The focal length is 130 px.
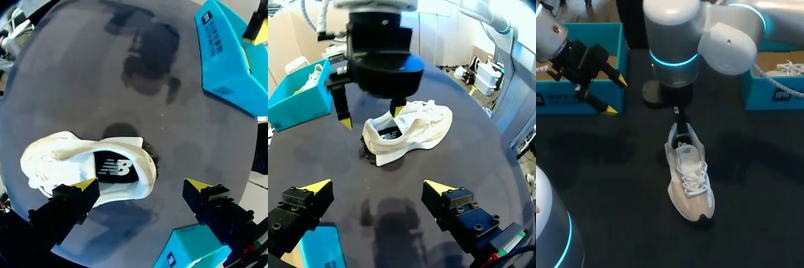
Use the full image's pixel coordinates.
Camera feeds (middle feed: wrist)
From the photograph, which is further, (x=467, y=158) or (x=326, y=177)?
(x=467, y=158)

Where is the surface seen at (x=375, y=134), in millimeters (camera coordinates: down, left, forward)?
(2, 55, 261)

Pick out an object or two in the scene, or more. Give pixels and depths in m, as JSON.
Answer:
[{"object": "sneaker", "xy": [413, 131], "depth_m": 0.286}]

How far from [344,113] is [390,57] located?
0.399 ft

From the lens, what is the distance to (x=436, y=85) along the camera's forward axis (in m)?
0.58

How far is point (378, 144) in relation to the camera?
27.4cm

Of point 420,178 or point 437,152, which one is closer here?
point 420,178

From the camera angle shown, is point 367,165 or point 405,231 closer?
point 405,231

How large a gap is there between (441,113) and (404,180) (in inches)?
8.18

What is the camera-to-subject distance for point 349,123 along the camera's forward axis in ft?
0.69

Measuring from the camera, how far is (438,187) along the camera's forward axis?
85mm

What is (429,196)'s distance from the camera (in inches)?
3.46

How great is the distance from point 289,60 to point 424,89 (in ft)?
8.40

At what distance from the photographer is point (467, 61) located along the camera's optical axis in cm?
245.8

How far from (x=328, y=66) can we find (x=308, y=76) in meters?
0.17

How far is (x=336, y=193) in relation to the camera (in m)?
0.27

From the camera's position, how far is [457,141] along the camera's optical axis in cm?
38.5

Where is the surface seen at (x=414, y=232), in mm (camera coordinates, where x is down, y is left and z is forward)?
(222, -41, 227)
